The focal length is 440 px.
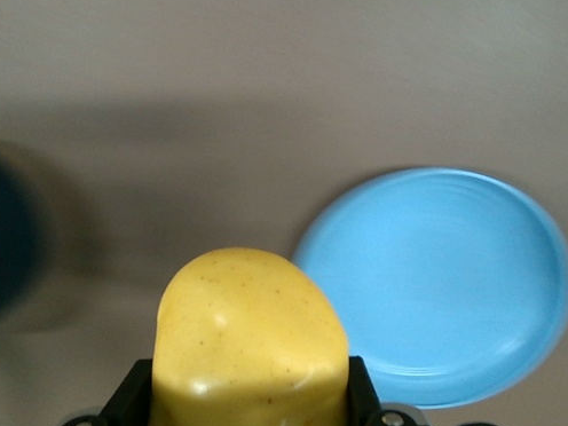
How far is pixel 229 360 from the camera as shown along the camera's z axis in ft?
0.431

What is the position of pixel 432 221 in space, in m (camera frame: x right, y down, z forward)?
(0.108, 0.006, 0.323)

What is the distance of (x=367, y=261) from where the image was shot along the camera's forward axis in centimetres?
33.6

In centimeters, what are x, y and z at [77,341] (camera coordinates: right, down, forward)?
(-18.8, 11.7, 39.9)

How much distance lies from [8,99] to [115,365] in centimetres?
24.4

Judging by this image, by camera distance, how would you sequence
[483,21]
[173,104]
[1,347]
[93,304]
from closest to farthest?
[483,21] → [173,104] → [93,304] → [1,347]

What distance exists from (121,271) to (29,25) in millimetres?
199

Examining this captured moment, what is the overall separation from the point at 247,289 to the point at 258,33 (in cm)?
21.6

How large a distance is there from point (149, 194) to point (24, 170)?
103mm

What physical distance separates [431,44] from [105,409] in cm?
28.2

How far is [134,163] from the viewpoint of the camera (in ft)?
1.114

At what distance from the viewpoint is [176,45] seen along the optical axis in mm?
309

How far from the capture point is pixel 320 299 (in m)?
0.155

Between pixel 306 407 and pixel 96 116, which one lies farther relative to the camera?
pixel 96 116

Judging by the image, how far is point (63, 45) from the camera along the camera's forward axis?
316 mm

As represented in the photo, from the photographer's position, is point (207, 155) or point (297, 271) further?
point (207, 155)

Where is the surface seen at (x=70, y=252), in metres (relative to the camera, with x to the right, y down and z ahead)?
(-0.180, 0.033, 0.369)

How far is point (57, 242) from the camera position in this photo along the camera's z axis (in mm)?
367

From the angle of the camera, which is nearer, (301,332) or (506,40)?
(301,332)

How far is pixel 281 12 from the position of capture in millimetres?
297

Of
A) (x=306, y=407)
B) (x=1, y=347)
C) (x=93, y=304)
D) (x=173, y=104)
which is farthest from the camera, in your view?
(x=1, y=347)

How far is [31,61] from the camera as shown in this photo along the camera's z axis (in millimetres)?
322

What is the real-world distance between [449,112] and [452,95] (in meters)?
0.012
